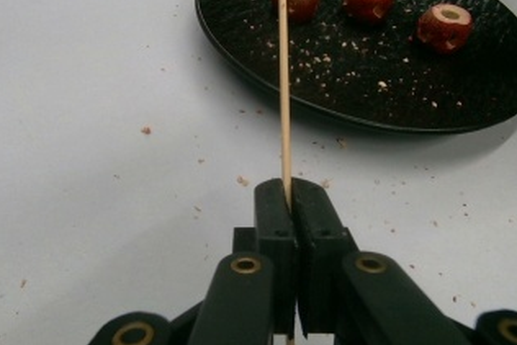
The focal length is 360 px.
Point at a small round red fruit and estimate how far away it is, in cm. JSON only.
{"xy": [444, 23], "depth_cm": 20.7}
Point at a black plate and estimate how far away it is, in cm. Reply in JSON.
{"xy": [367, 77], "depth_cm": 20.0}
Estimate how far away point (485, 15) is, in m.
0.238
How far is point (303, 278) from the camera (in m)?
0.080
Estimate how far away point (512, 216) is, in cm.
16.6
